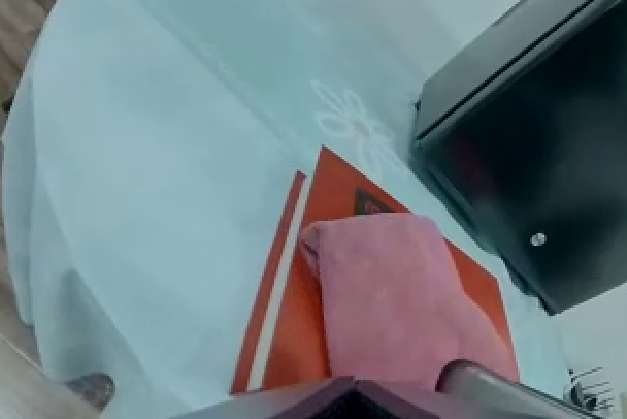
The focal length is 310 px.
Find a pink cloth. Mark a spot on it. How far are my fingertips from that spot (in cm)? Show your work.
Where the fingertips would meet: pixel (374, 363), depth ≈ 11.0 cm
Pink cloth: pixel (401, 314), depth ≈ 15.6 cm
Ahead = object depth - fingertip depth = 15.6 - 11.0 = 4.6 cm
Right of the fingertips ≈ 1.7 cm
Down from the fingertips ≈ -0.5 cm
Total distance = √(ahead² + right² + down²) = √(4.6² + 1.7² + (-0.5)²) = 4.9 cm
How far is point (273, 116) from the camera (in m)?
0.260
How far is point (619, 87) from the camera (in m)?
0.263
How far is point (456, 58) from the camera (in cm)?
56.4
